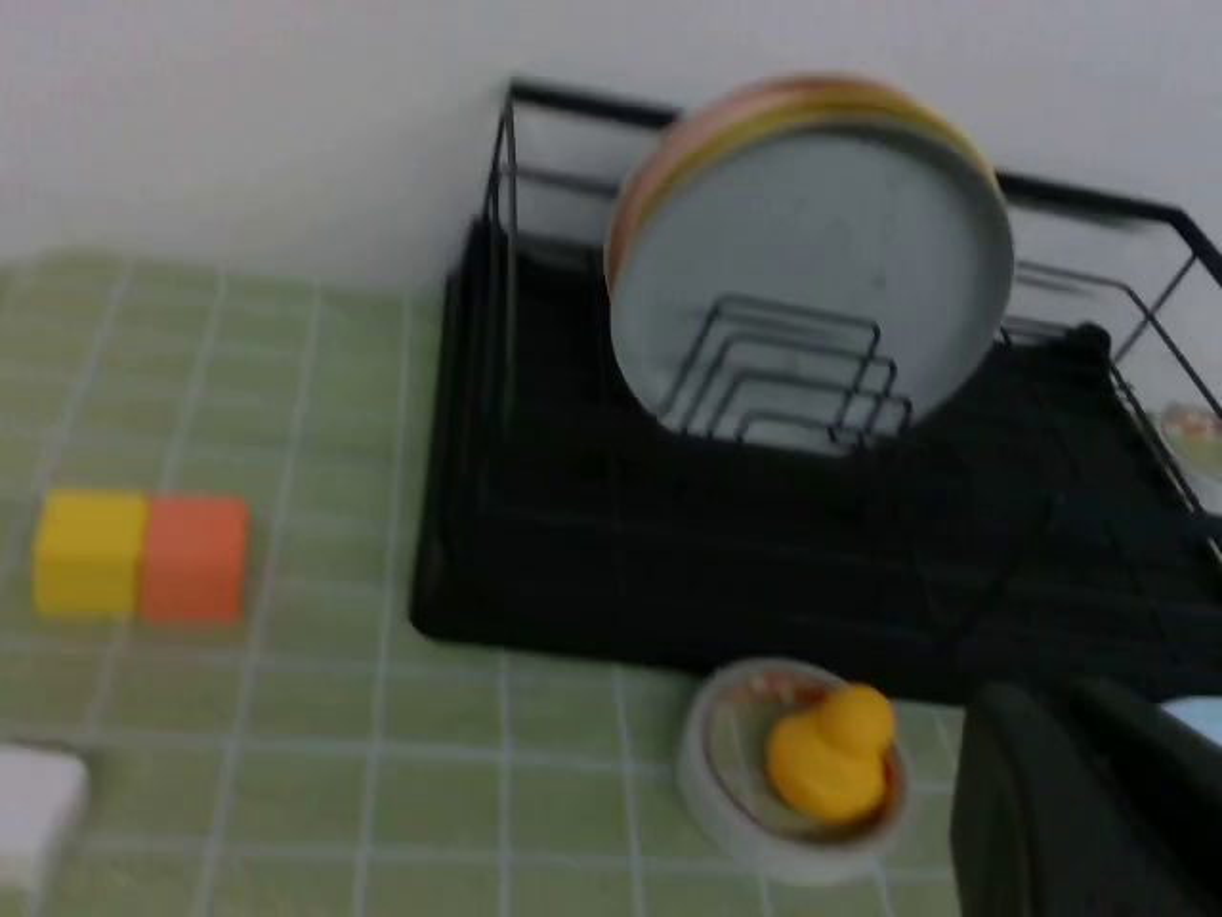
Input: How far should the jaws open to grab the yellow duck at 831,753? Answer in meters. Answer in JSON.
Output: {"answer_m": 0.050}
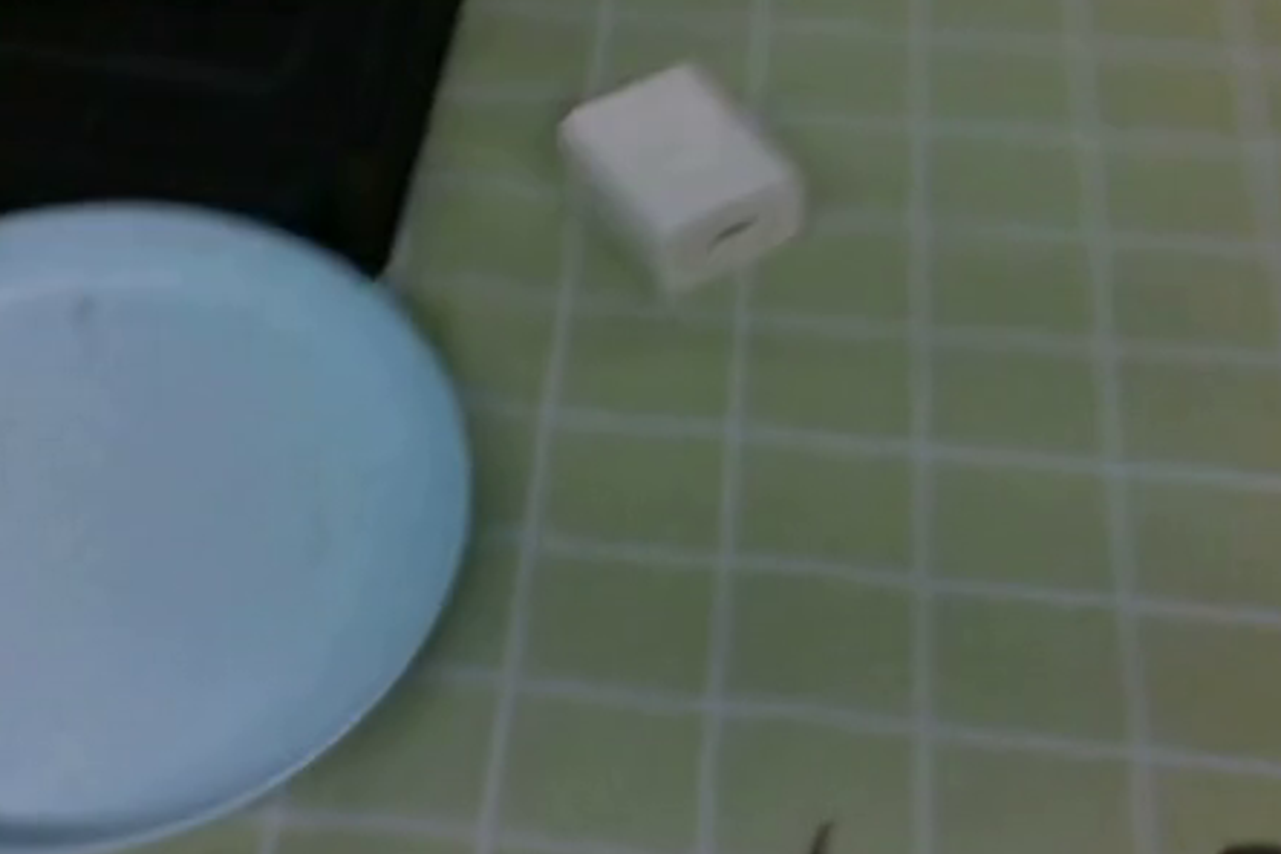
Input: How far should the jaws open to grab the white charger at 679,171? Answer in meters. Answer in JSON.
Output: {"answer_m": 0.049}
